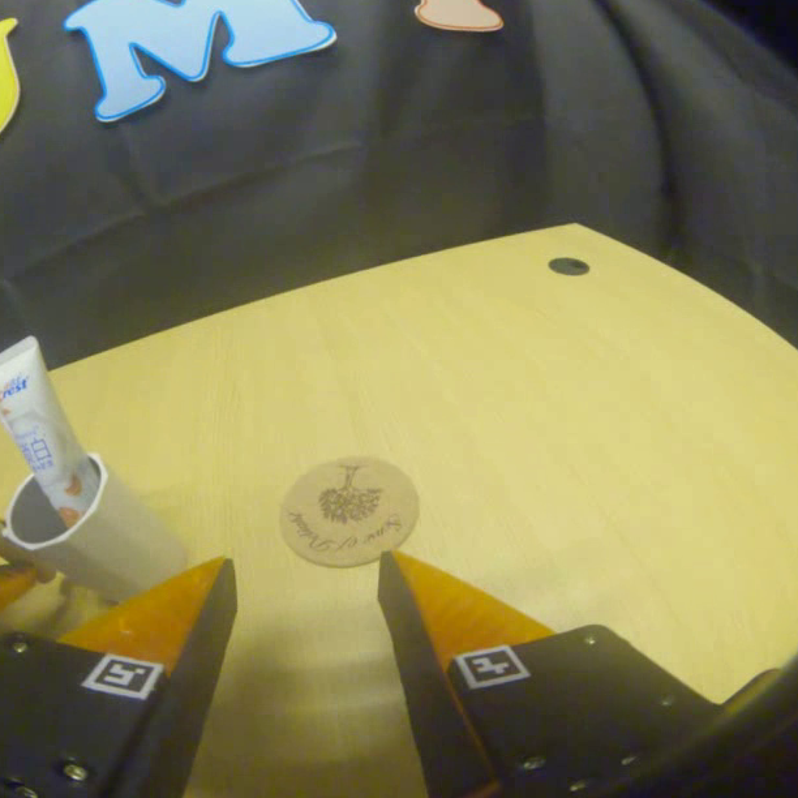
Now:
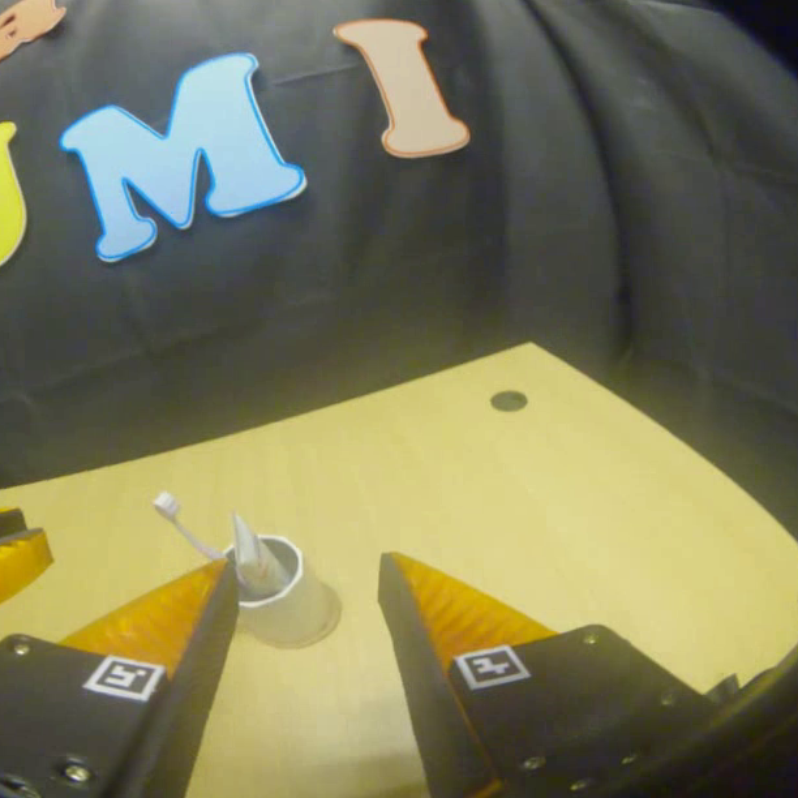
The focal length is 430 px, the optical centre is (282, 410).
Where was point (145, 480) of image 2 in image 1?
[142, 365]
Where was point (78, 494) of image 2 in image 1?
[63, 391]
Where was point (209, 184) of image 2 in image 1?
[227, 40]
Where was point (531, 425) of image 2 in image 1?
[600, 288]
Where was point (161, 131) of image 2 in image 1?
[175, 1]
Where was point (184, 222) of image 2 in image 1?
[197, 74]
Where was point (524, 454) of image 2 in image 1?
[601, 314]
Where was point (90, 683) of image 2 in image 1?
on the gripper
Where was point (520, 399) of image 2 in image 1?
[581, 266]
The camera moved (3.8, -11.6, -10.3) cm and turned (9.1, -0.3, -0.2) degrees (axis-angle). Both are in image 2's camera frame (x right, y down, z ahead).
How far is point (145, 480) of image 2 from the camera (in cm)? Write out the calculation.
Match in image 1: (142, 365)
Lens distortion: too large to triangulate
Depth by eye ≈ 66.9 cm
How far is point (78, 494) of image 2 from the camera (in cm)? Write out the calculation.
Match in image 1: (63, 391)
Lens distortion: too large to triangulate
Depth by eye ≈ 68.5 cm
